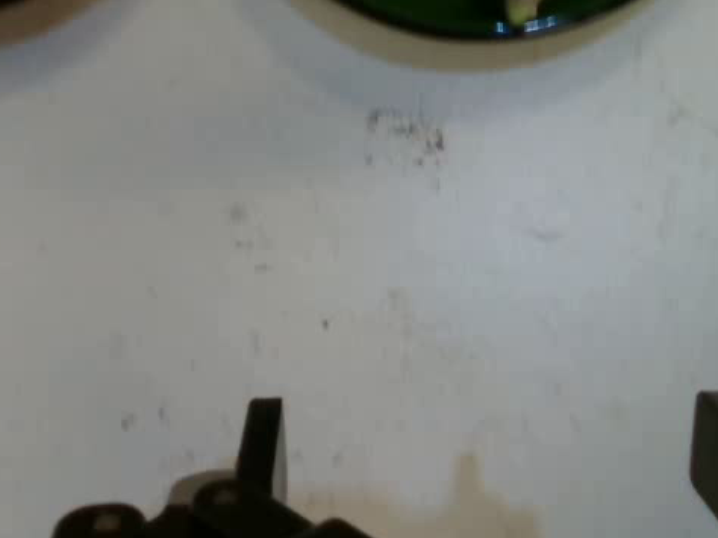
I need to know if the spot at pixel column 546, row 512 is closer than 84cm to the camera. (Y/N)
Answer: Y
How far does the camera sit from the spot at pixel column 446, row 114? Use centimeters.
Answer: 40.1cm
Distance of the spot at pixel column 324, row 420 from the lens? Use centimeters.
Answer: 39.1cm
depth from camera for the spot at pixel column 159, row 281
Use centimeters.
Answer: 39.9cm
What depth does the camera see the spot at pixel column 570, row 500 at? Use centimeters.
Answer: 38.5cm
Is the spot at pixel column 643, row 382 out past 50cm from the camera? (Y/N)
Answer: N
